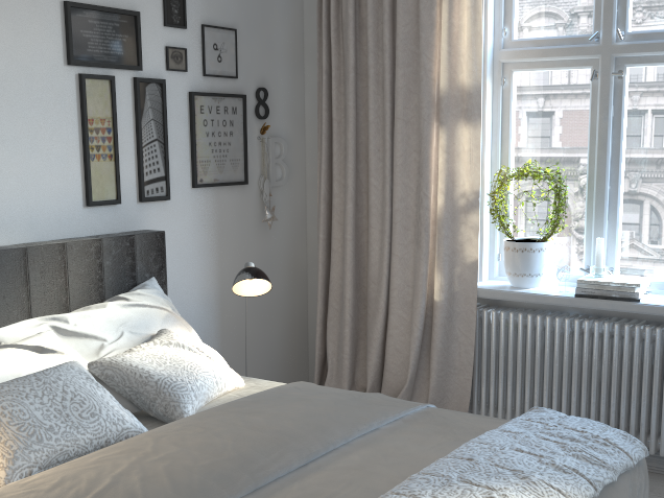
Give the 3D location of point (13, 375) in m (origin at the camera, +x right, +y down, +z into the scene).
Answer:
(-0.98, 0.39, 2.87)

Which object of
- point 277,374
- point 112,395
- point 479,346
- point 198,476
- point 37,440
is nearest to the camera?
point 198,476

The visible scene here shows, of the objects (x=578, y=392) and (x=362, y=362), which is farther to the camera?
(x=362, y=362)

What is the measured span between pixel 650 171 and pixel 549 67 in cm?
65

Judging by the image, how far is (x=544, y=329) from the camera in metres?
4.05

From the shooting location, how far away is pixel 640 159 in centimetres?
396

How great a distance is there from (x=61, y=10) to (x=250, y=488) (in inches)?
82.2

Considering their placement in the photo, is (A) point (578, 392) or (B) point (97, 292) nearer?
(B) point (97, 292)

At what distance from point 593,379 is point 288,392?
4.97ft

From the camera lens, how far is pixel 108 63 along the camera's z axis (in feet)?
12.2

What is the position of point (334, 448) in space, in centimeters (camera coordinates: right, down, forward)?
(1, 57, 261)

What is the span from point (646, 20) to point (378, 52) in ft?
3.83

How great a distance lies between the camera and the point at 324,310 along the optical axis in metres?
4.49

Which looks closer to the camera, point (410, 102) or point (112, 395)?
point (112, 395)

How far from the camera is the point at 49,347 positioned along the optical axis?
3039mm

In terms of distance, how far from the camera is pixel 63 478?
2295 millimetres

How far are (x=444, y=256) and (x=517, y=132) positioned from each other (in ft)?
2.26

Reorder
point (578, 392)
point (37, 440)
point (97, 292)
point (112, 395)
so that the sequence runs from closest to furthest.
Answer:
point (37, 440), point (112, 395), point (97, 292), point (578, 392)

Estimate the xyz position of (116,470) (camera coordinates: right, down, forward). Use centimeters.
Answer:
(-54, 55, 231)

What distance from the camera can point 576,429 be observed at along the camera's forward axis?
2590 mm

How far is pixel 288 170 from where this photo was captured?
4678mm

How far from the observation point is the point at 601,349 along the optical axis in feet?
12.9

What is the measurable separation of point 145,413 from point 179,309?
3.71 feet
